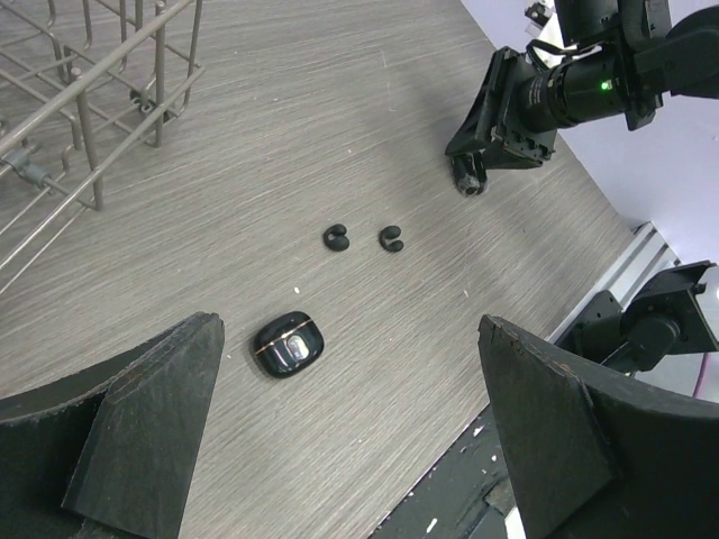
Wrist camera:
Relative to the camera, the surface at (267, 40) is deeper than the surface at (660, 480) by 41.2 cm.
The surface at (627, 327) appears at a camera distance of 43.0 cm.
The depth of the surface at (335, 353) is 37.2 cm.
The picture puts the surface at (207, 365) at a depth of 13.5 cm.
In this image, the depth of the surface at (78, 79) is roughly 18.9 cm.
